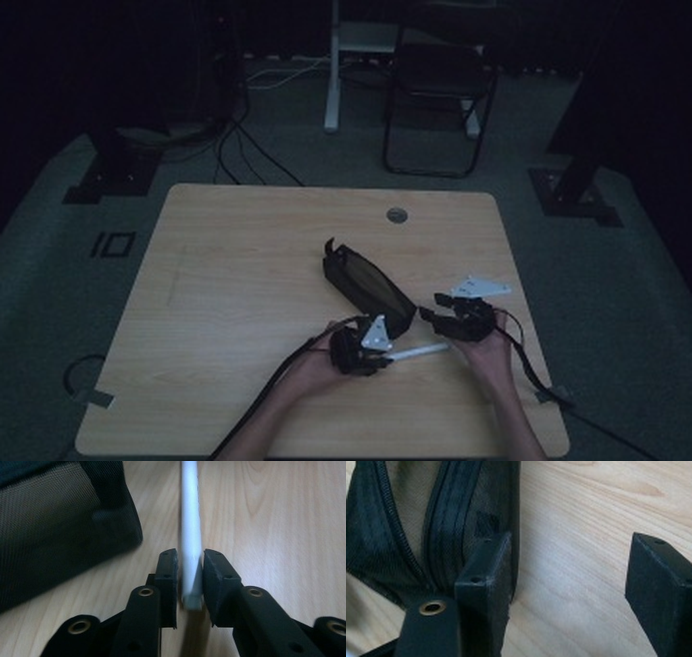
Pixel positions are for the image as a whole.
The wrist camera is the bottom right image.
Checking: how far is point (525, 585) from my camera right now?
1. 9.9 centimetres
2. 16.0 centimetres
2.
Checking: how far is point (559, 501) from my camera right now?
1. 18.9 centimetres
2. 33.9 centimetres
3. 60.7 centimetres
1.
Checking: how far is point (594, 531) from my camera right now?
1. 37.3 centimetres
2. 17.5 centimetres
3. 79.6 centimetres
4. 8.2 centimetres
2.
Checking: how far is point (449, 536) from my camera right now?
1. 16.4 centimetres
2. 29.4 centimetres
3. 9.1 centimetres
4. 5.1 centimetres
3.
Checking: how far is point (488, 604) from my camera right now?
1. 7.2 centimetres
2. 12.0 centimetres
1.
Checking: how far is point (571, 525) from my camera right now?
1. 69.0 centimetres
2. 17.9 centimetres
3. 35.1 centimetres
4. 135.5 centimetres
2.
